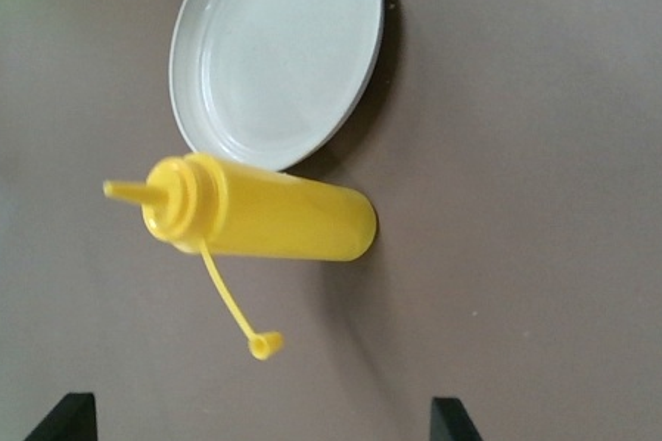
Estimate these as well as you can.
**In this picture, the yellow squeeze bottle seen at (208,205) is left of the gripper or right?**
left

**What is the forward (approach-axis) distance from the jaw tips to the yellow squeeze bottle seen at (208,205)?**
approximately 0.094 m

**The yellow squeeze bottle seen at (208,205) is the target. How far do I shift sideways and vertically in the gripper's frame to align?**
left by 0.031 m and up by 0.047 m

